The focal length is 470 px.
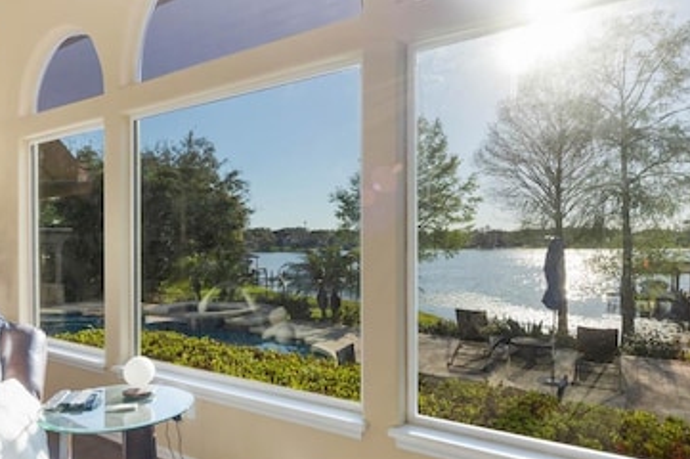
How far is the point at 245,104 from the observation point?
9.08 feet

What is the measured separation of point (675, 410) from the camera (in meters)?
1.73

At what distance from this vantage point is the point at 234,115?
282 cm

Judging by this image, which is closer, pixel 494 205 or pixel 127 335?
pixel 494 205

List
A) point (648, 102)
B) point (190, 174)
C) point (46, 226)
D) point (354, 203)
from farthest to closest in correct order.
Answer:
point (46, 226) > point (190, 174) > point (354, 203) > point (648, 102)

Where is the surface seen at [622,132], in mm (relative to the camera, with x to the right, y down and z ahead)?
(1013, -349, 1845)

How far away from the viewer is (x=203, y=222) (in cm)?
296

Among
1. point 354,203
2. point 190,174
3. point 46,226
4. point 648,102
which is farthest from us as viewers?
point 46,226

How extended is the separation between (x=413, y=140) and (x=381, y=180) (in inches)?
9.1

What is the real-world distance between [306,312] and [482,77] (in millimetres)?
1442

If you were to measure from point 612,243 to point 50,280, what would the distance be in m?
3.97

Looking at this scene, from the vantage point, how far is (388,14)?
7.17 ft

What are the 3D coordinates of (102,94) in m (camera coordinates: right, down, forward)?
(-1.70, -0.93, 3.20)

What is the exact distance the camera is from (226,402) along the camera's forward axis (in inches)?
99.8

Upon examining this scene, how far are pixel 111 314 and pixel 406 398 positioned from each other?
6.94 feet

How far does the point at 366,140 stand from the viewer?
87.7 inches

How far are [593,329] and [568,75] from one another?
1.00 m

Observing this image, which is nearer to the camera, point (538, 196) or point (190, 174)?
point (538, 196)

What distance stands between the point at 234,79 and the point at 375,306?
147 cm

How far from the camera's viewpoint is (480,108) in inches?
83.3

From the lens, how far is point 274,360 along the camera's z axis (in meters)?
2.64

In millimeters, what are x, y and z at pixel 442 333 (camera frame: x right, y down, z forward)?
(429, 478, 2144)

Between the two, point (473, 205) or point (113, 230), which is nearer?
point (473, 205)
